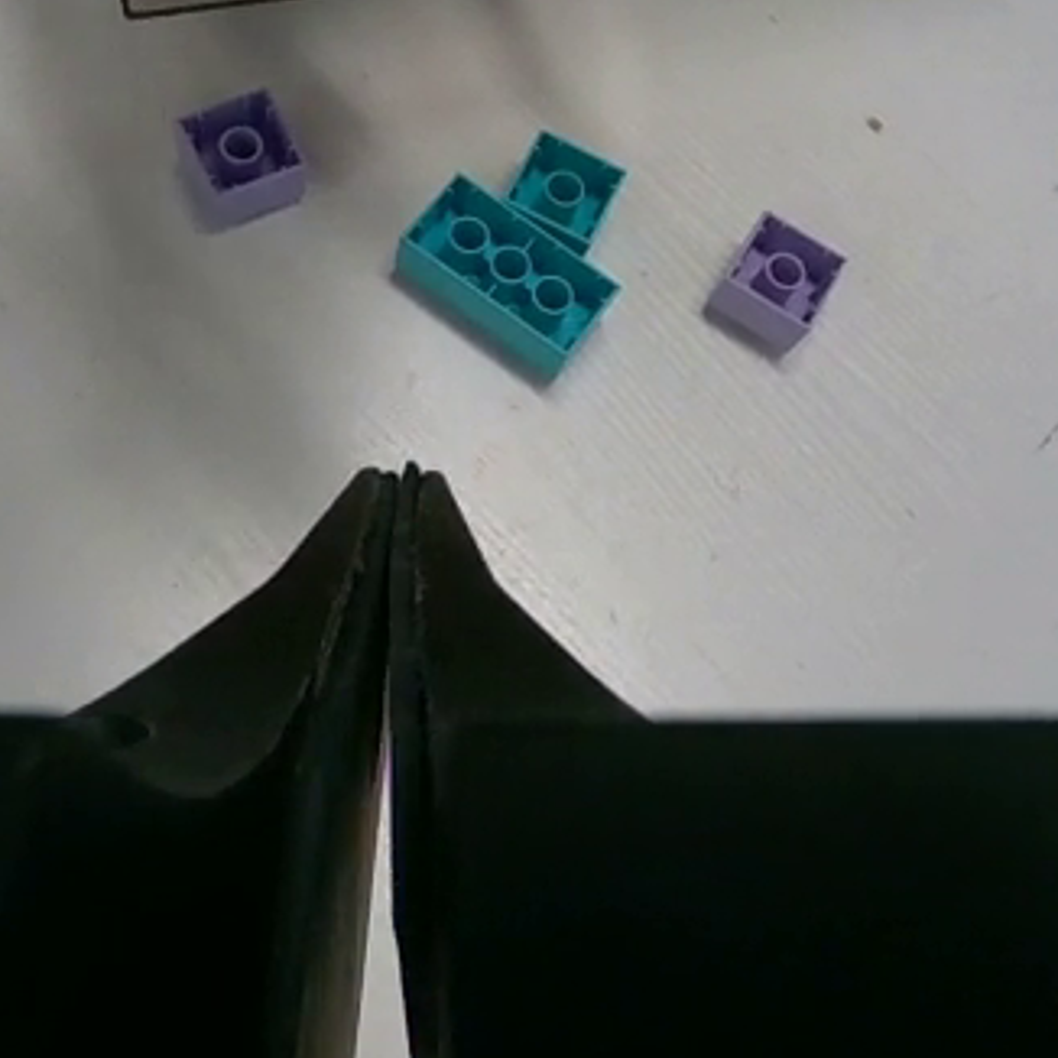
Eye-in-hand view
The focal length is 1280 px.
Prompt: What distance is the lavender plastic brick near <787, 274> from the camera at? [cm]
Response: About 41.8 centimeters.

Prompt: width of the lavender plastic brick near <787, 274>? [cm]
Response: About 3.1 centimeters.

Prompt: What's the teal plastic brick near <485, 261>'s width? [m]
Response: About 0.038 meters.

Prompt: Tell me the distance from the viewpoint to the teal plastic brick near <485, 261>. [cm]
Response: About 40.6 centimeters.

